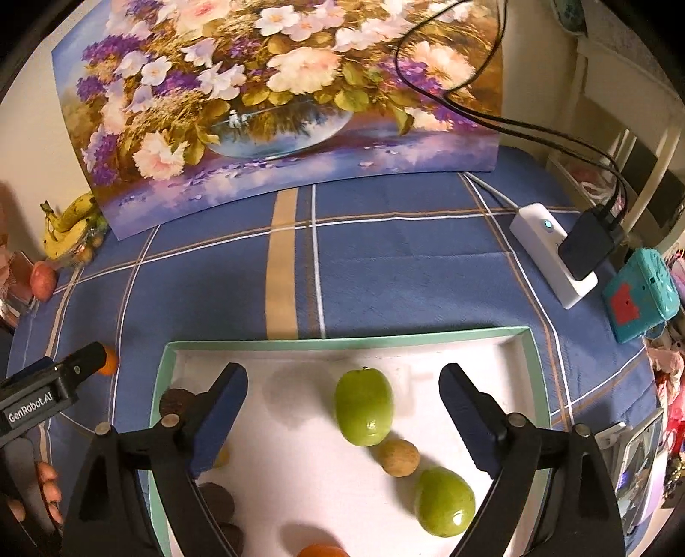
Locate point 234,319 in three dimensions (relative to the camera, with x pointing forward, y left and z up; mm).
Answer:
(213, 92, -22)

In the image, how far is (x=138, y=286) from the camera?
251 mm

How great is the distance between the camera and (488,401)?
0.077 meters

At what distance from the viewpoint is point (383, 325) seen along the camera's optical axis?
0.199 meters

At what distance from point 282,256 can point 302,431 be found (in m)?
0.155

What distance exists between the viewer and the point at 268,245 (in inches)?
9.95

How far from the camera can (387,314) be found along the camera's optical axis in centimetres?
20.3

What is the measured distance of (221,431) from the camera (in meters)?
0.078

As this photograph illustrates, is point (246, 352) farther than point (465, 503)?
Yes

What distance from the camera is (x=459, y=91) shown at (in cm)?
21.5

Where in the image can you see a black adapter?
(591, 244)

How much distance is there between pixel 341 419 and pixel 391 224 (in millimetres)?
188

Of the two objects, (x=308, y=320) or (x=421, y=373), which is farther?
(x=308, y=320)

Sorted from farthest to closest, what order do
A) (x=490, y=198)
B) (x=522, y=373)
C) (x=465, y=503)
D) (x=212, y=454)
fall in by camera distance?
(x=490, y=198) → (x=522, y=373) → (x=465, y=503) → (x=212, y=454)

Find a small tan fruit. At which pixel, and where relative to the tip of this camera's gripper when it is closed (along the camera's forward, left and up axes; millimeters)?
(399, 456), offset (7, -35, -63)

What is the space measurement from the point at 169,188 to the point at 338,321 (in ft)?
0.936

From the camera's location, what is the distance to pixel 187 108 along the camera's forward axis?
0.204 m

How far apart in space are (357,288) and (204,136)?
0.249 m

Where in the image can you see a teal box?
[642, 294]

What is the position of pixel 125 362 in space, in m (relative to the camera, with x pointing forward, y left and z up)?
(0.204, 0.231, -0.073)
